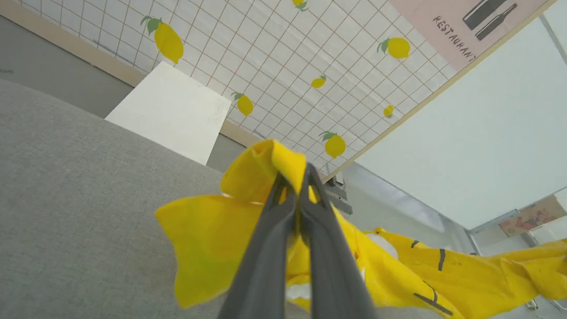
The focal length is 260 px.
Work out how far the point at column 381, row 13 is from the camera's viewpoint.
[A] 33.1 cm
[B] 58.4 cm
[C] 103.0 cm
[B]
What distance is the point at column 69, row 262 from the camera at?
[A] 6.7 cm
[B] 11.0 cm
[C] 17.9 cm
[C]
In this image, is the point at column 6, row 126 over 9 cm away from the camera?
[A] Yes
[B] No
[A]
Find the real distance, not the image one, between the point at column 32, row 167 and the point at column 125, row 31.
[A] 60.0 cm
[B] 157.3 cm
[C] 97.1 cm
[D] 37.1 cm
[A]
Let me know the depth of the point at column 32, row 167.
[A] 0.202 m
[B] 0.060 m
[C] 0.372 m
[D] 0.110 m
[A]
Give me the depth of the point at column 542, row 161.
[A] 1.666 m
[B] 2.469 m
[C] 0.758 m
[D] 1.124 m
[D]
